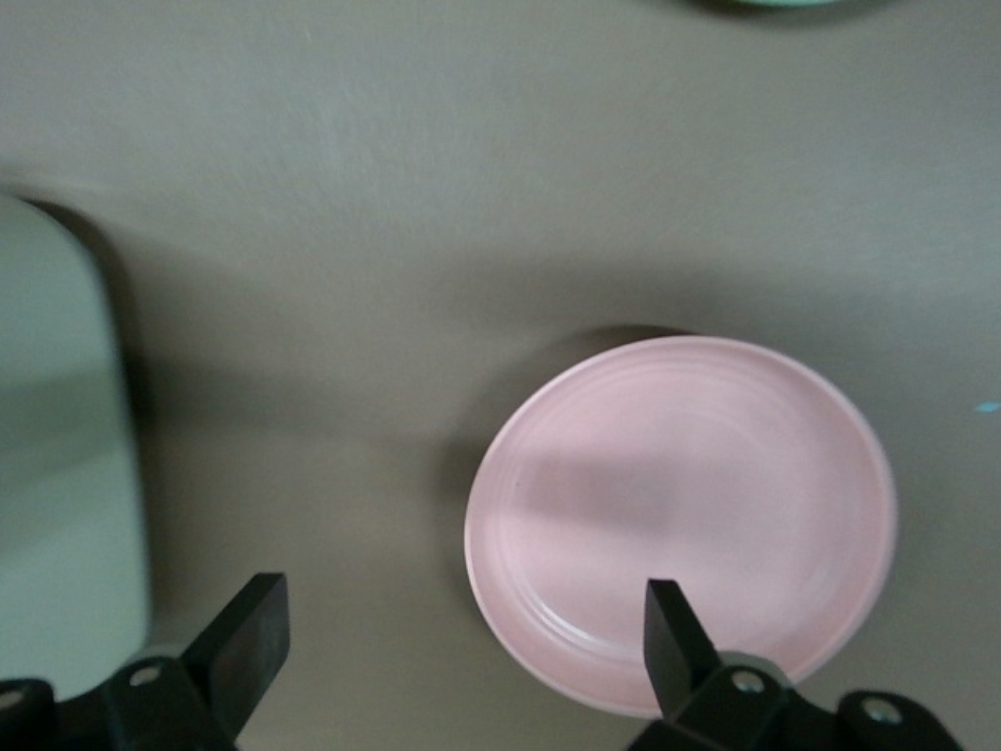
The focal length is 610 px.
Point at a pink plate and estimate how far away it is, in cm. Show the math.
Location: (704, 462)
Opposite edges: (470, 572), (888, 469)
Span in the image = sqrt((888 - 470)^2 + (572 - 469)^2) = 431 px
True span: about 20.7 cm
Distance = focal length * true span / span in the image = 610 * 20.7 / 431 = 29.3 cm
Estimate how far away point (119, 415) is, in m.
0.276
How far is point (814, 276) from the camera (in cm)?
27.2
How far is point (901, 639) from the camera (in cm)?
32.0
